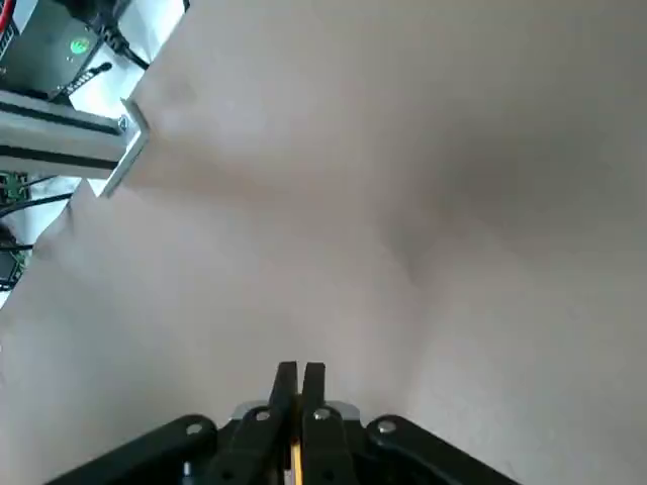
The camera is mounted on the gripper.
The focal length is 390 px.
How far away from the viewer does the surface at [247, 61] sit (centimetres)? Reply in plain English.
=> From the lens, the surface at [247, 61] is about 26.7 centimetres away.
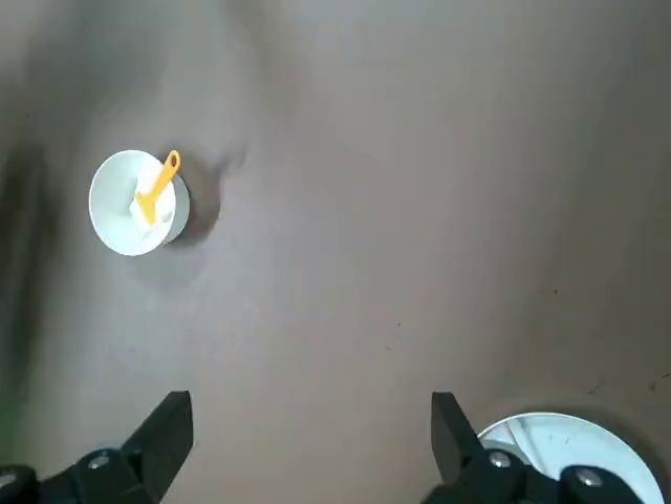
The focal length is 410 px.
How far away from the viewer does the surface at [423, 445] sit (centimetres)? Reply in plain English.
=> From the lens, the surface at [423, 445] is about 42.9 centimetres away.
